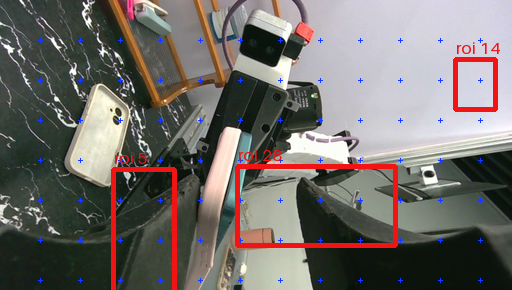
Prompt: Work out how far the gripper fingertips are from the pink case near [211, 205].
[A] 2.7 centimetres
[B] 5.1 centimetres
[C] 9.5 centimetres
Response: [A]

